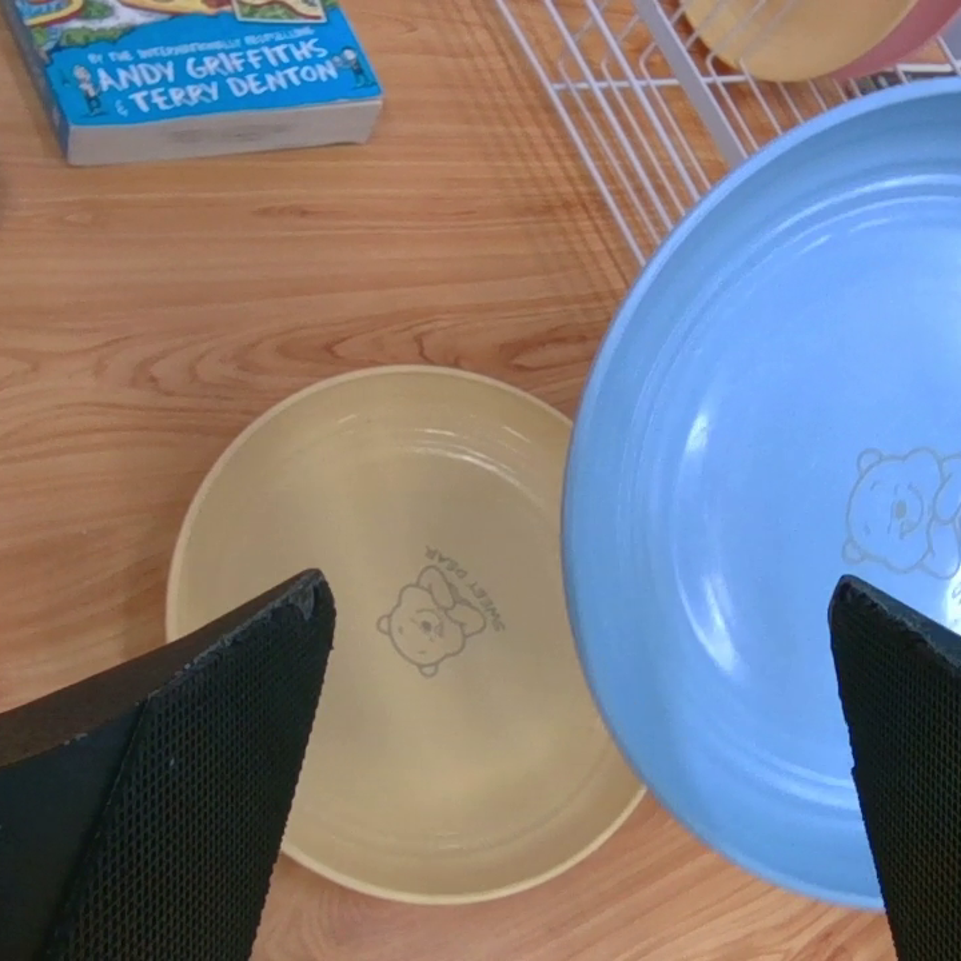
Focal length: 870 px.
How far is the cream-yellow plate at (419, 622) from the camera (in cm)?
31.3
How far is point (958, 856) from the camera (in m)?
0.097
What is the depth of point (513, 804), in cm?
33.2
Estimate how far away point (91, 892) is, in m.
0.077
